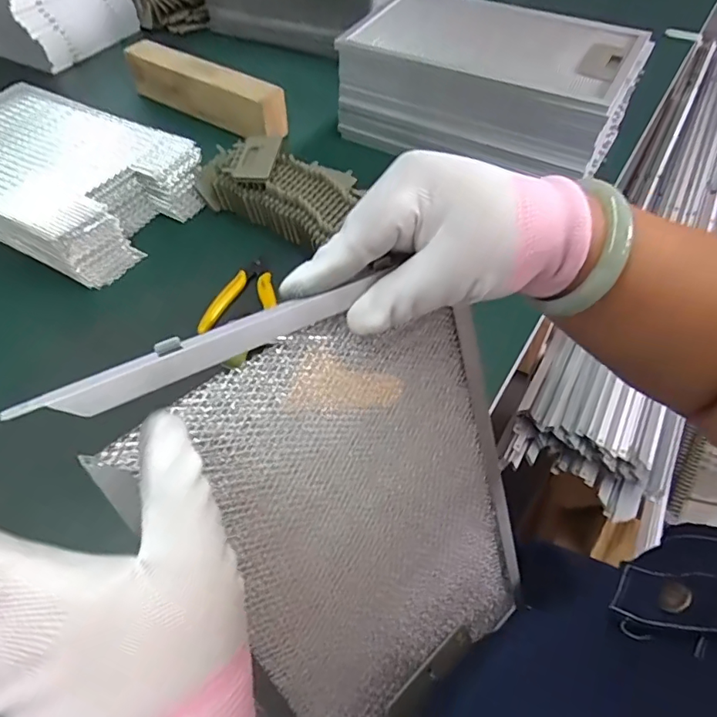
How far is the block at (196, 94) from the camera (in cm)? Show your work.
Endpoints: (127, 62), (287, 121)
True size ≈ 24.7 cm
Apparent size = √((287 − 127)² + (121 − 62)²) = 171 px
Focal length ≈ 510 px
Distance from the camera = focal length × true size ÷ apparent size = 510 × 24.7 ÷ 171 = 73.7 cm
